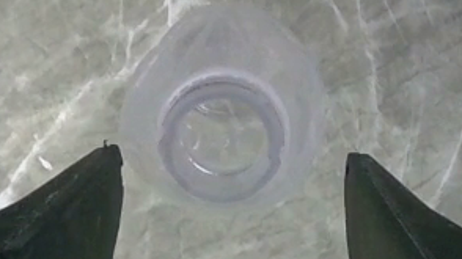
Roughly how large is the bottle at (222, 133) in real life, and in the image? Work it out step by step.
True span: about 10.6 cm
Edges: (222, 5), (222, 206)
Apparent span = 206 - 5 = 201 px
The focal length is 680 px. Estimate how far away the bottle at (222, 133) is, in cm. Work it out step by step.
Distance from the camera = focal length * true span / apparent span = 680 * 10.6 / 201 = 35.9 cm
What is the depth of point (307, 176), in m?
0.365
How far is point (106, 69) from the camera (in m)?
0.353
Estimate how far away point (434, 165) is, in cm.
36.8
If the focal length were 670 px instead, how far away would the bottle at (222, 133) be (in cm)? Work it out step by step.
Distance from the camera = focal length * true span / apparent span = 670 * 10.6 / 201 = 35.3 cm
